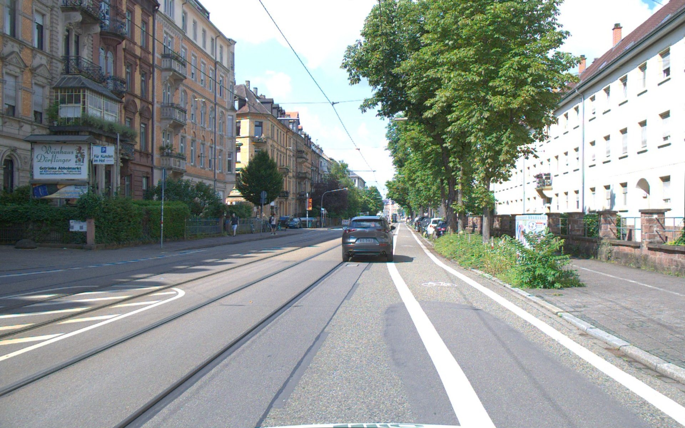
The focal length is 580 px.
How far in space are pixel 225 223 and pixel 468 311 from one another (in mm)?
38049

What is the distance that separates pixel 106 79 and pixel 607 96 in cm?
3238

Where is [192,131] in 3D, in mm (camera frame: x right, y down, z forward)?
(-14275, -6928, 52890)

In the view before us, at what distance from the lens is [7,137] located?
1097 inches

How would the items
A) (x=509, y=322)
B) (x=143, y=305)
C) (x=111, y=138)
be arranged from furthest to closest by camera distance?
(x=111, y=138) → (x=143, y=305) → (x=509, y=322)

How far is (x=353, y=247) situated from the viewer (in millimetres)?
19035

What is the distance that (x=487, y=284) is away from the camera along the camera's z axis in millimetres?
13538

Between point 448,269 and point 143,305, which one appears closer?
point 143,305

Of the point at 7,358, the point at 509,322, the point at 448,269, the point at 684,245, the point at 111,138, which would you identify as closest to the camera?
the point at 7,358

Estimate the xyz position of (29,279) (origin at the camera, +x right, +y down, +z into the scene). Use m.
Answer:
(-7.79, 1.61, 14.07)

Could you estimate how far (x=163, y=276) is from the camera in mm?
15080

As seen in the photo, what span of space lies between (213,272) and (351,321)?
8483mm

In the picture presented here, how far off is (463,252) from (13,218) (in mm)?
19050

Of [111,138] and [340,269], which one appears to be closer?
[340,269]

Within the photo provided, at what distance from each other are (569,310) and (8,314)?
9.18m

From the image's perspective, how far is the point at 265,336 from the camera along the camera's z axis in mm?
7380

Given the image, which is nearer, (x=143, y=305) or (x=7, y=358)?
(x=7, y=358)

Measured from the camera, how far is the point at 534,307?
10.1 metres

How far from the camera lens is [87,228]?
2450cm

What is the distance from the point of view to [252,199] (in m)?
66.9

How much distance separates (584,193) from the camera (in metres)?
40.7

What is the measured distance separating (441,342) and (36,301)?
7.69m

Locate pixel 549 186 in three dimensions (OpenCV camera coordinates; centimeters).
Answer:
(1723, -194, 4935)
